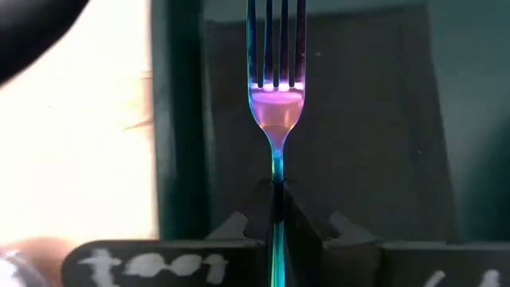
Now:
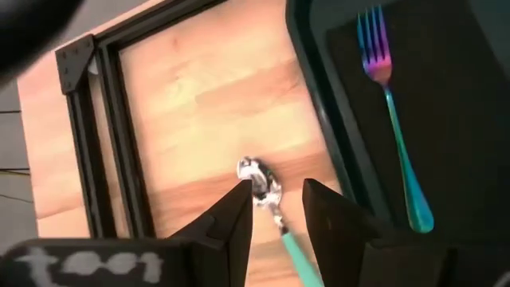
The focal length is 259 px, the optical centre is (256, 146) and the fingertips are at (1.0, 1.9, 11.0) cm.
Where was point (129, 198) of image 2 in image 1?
out of view
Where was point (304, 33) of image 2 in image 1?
[179, 17]
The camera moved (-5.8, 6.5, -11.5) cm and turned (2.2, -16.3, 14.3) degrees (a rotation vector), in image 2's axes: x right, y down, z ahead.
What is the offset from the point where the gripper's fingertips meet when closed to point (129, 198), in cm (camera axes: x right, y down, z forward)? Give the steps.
In image 1: out of view, so can't triangulate
Estimated depth ≈ 29.8 cm
Right of the camera ≈ -14.8 cm
Down from the camera ≈ 6.1 cm
From the fingertips = (right, down, depth) − fingertips = (-14.8, 6.1, 29.8) − (1.0, 1.9, 11.0) = (-15.8, 4.2, 18.8) cm
Between the fingers? no
